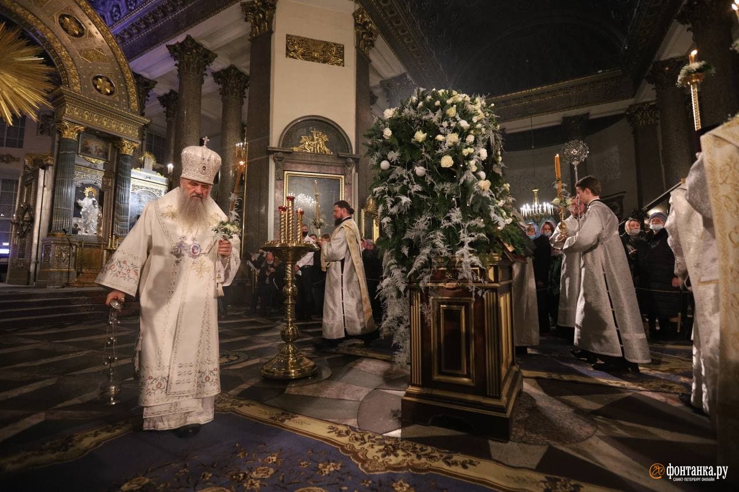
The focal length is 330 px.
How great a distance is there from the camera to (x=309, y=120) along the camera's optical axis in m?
9.70

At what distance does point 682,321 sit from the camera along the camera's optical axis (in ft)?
18.6

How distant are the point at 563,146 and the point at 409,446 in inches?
736

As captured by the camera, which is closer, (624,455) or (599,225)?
(624,455)

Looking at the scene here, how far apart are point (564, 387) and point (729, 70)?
898cm

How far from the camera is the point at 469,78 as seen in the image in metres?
18.3

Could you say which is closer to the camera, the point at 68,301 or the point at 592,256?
the point at 592,256

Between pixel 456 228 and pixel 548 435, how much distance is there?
154 cm

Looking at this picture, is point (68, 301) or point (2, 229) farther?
point (2, 229)

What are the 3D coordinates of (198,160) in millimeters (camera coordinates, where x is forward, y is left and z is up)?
(2631, 1341, 672)

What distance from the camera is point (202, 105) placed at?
662 inches

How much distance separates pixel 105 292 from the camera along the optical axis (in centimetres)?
840

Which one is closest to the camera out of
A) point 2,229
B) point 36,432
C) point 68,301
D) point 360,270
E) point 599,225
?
point 36,432

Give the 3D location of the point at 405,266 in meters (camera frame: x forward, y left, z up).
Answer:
(2.77, -0.29, -0.17)

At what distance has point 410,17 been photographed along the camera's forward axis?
40.5 ft

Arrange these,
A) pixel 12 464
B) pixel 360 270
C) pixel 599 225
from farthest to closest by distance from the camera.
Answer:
1. pixel 360 270
2. pixel 599 225
3. pixel 12 464

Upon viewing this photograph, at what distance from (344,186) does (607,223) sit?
23.5 ft

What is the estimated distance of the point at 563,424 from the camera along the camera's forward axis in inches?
95.3

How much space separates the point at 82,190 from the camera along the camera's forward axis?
10672mm

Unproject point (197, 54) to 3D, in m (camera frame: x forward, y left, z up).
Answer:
(10.98, 5.65, 6.29)

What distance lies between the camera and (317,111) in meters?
9.78

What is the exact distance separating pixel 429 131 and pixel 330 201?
23.9 ft

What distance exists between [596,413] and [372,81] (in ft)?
48.6
